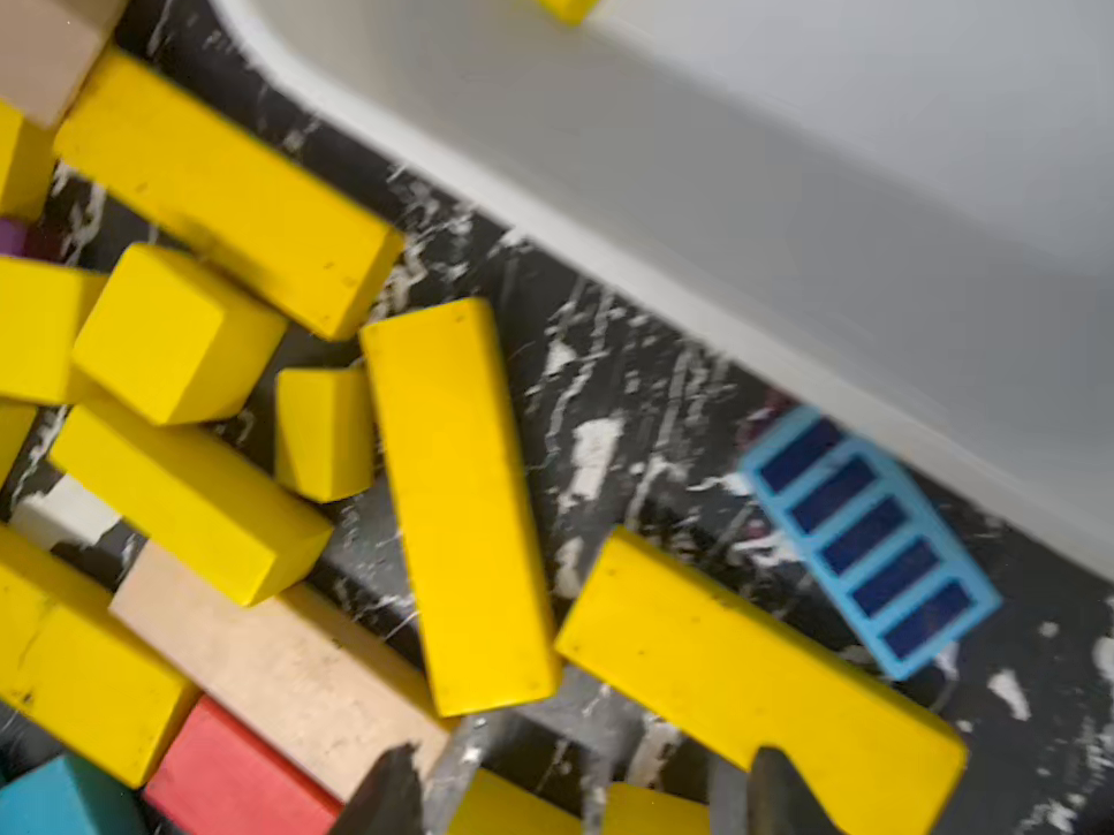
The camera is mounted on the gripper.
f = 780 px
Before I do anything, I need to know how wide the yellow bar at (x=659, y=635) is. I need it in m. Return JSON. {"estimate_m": 0.032}
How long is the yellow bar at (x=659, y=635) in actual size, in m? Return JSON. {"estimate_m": 0.091}
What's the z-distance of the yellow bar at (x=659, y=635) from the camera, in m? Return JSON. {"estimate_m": 0.180}
